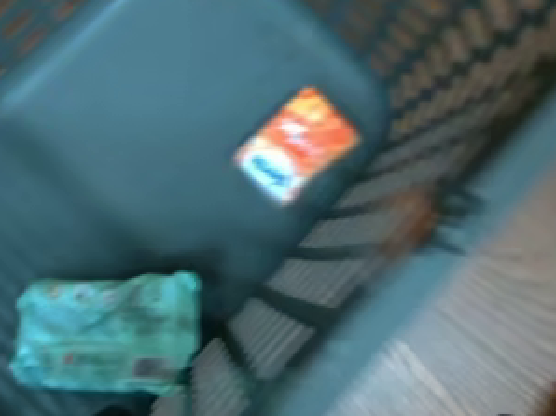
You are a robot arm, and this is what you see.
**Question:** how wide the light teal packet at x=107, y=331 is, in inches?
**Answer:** Roughly 2.7 inches.

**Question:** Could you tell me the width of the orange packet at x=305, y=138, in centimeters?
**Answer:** Close to 5.0 centimeters.

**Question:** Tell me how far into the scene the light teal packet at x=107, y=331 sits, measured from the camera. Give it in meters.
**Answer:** Depth: 0.385 meters.

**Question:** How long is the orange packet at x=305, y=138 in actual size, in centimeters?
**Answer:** I'd say 7.7 centimeters.

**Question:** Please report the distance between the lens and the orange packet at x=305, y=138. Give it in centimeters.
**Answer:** Roughly 42.6 centimeters.

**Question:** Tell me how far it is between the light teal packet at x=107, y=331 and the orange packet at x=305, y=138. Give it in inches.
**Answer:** ~7.2 inches

